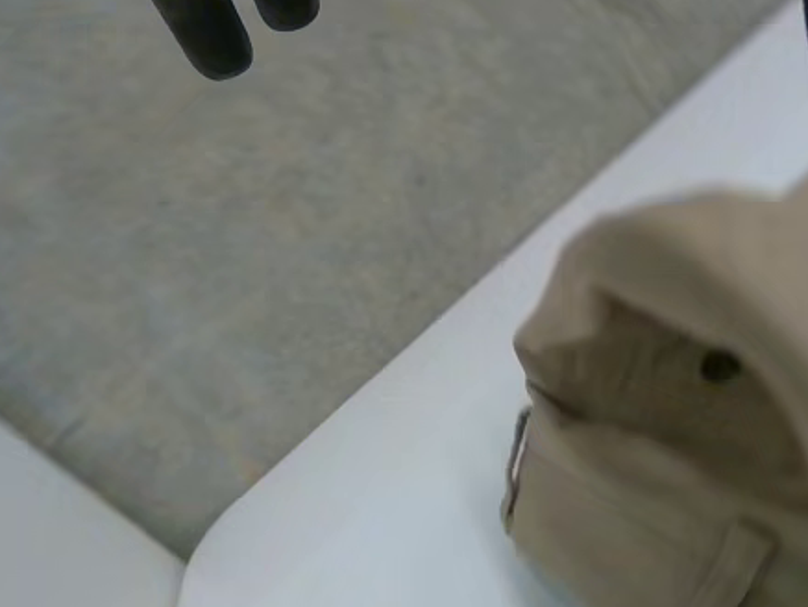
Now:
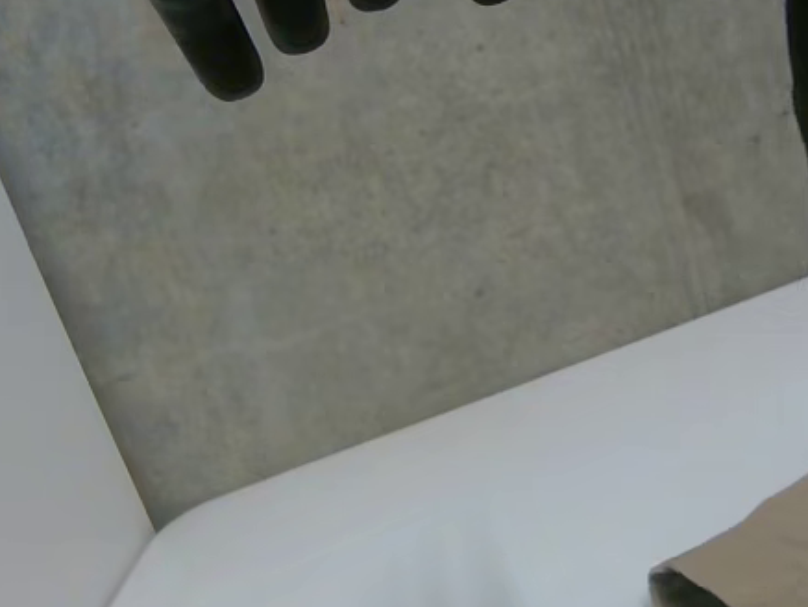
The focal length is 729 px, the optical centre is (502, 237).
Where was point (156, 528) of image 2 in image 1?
[184, 559]
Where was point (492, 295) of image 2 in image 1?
[435, 177]
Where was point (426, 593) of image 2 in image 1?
[495, 518]
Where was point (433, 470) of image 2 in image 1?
[448, 384]
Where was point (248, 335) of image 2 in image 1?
[189, 326]
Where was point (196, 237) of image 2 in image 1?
[79, 244]
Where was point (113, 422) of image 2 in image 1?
[85, 475]
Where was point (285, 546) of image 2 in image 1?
[325, 526]
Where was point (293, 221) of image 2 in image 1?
[180, 183]
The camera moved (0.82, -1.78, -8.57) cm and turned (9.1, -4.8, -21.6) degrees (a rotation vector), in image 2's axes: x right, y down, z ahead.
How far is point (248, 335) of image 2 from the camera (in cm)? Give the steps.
In image 1: (189, 326)
Lens distortion: small
With the camera's turn undone = (189, 326) rotated by (-9.1, 4.8, 21.6) degrees = (221, 329)
Parallax in x = 221 - 248 = -27 px
Pixels from centre = 221 - 502 = -281 px
Depth = (focal length * move right - pixels from centre * move ahead) / parallax = (729 * 0.82 - (-281) * (-8.57)) / (-27) = (597.78 - 2408.17) / (-27) = -1810.39 / (-27) = 67.1 cm
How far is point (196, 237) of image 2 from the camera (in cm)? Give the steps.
In image 1: (79, 244)
Lens distortion: small
With the camera's turn undone = (79, 244) rotated by (-9.1, 4.8, 21.6) degrees = (161, 216)
Parallax in x = 161 - 196 = -35 px
Pixels from centre = 161 - 502 = -341 px
Depth = (focal length * move right - pixels from centre * move ahead) / parallax = (729 * 0.82 - (-341) * (-8.57)) / (-35) = (597.78 - 2922.37) / (-35) = -2324.59 / (-35) = 66.4 cm
